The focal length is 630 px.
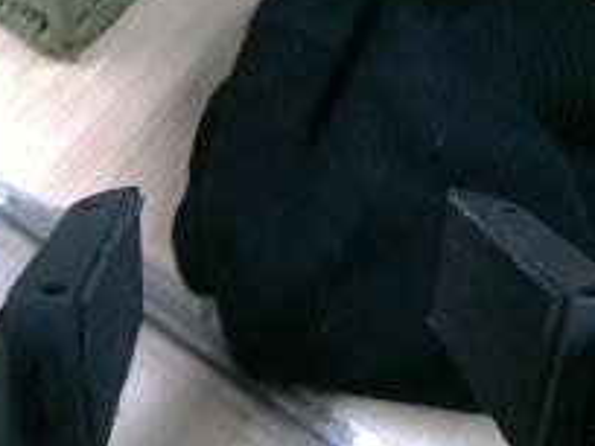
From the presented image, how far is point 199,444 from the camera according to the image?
0.455 feet

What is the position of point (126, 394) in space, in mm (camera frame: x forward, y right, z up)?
(138, -38, -39)

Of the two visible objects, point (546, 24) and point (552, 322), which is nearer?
point (552, 322)

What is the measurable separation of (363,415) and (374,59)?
8.4 centimetres

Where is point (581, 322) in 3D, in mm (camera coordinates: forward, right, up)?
(75, 33, -12)

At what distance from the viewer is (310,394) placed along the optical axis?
148 millimetres

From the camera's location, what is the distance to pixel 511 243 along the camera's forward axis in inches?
3.48

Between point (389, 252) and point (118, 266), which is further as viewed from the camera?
point (389, 252)

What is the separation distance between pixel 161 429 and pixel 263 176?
0.199 ft

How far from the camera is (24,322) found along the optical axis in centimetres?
7.1

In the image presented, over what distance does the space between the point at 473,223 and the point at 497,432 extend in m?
0.08

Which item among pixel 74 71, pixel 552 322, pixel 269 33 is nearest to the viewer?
pixel 552 322

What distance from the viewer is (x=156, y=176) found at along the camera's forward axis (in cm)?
15.9

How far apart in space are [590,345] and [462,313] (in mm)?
25

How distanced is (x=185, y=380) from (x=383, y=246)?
5.4 centimetres

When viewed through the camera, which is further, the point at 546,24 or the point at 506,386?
the point at 546,24

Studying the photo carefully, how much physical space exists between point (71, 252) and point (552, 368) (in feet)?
0.20

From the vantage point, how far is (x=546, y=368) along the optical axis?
7.8 centimetres

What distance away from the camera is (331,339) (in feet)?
0.47

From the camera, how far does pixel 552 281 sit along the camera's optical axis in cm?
7.9

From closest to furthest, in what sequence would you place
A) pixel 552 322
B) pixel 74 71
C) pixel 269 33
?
pixel 552 322, pixel 269 33, pixel 74 71

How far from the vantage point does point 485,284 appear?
9.3 centimetres

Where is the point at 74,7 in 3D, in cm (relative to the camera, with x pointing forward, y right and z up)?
(14.5, -5.3, 5.1)
